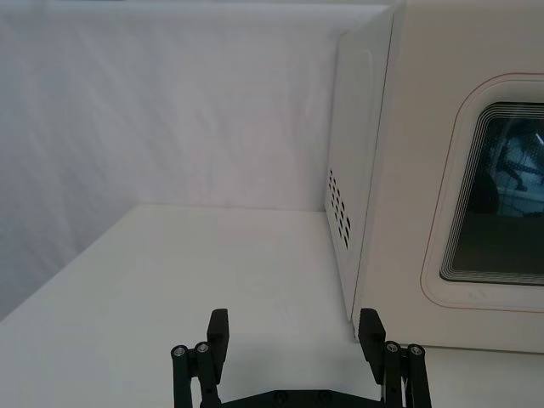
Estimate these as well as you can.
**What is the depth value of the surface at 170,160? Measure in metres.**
0.518 metres

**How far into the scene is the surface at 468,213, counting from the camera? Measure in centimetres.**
21.8 centimetres

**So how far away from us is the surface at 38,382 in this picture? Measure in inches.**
9.3 inches

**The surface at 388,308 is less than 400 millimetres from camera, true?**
Yes

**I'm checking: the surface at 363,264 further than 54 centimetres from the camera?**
No

